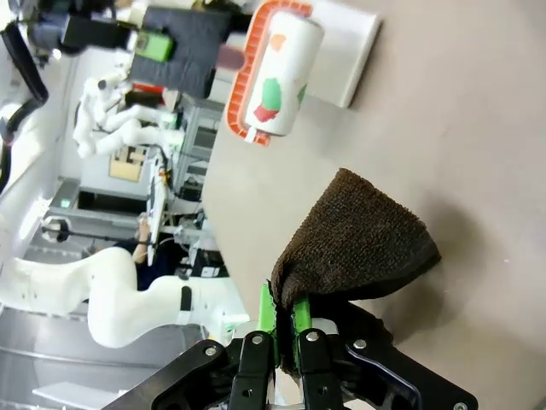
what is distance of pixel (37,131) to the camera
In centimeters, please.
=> ~318.0 cm
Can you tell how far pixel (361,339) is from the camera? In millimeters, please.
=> ~97 mm
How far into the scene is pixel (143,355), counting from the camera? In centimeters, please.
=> ~300.9 cm
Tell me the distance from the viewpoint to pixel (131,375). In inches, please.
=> ~110.5 in
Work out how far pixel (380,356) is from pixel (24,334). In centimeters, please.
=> ~371.6 cm
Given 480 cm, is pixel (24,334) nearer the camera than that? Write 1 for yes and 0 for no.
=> 1
